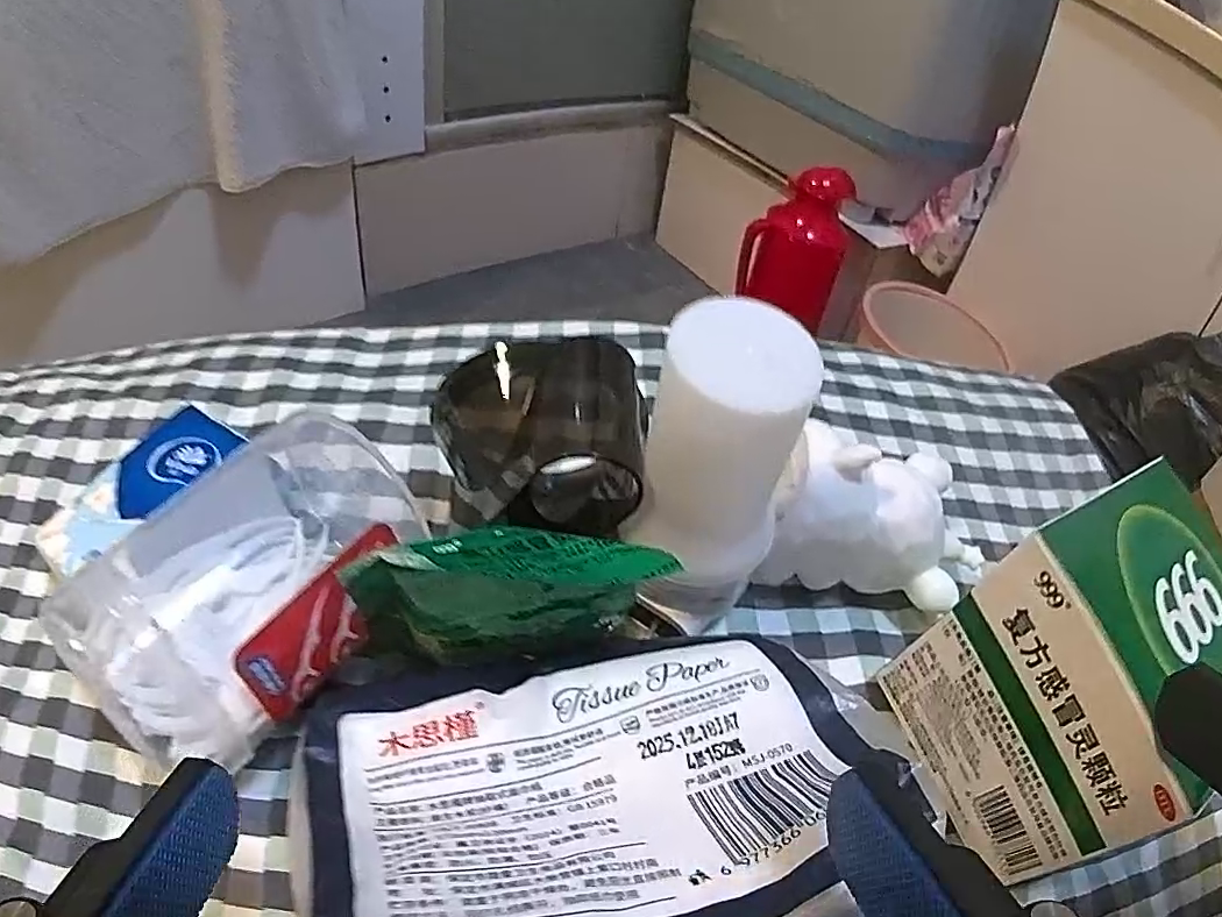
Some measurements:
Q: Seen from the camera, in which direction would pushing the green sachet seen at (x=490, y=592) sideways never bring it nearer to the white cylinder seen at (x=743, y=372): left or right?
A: left
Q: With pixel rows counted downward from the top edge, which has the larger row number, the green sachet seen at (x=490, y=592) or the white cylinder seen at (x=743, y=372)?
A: the green sachet
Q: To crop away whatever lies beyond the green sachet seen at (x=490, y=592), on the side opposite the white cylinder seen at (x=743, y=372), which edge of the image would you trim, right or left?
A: left
